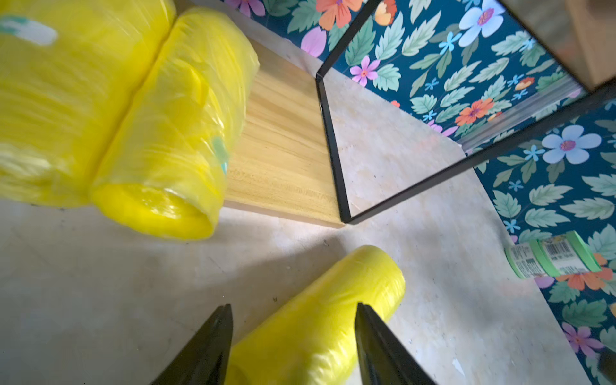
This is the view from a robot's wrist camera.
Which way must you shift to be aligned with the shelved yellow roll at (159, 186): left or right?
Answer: I'm going with left.
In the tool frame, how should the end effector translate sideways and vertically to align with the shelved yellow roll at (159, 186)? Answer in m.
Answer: Move 0.050 meters to the left and 0.055 meters up.
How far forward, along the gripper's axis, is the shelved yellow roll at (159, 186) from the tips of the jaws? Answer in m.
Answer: It's 0.008 meters.
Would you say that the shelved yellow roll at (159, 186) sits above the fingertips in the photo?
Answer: Yes.
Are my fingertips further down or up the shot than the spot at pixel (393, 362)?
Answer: In the shot, the fingertips appear further up.
